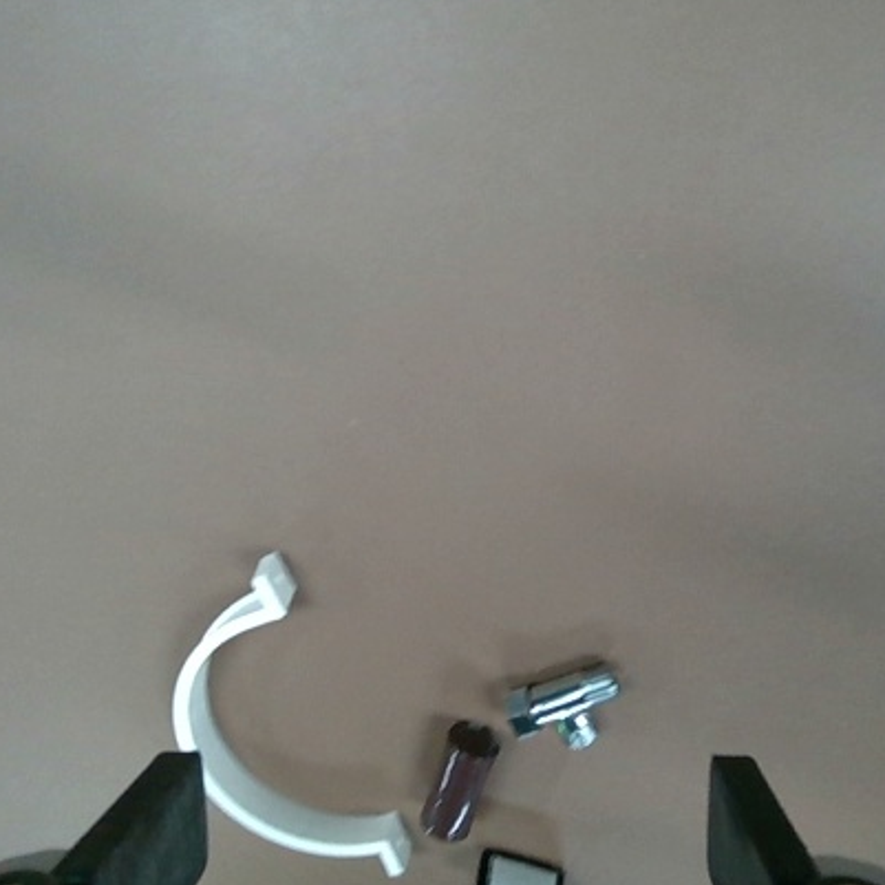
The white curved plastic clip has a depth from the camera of 486 mm.
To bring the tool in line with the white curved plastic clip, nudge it left.
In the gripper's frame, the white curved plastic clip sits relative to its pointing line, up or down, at 156 mm down.
